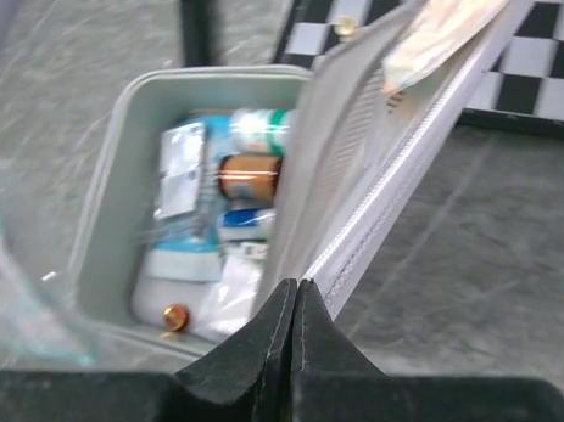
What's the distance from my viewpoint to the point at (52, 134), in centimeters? 65 cm
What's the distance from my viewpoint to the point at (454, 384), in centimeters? 3 cm
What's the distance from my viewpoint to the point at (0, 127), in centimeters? 70 cm
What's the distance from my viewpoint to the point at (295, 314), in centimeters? 11 cm
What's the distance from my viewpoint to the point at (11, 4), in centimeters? 80 cm
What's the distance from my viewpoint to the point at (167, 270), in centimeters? 49 cm
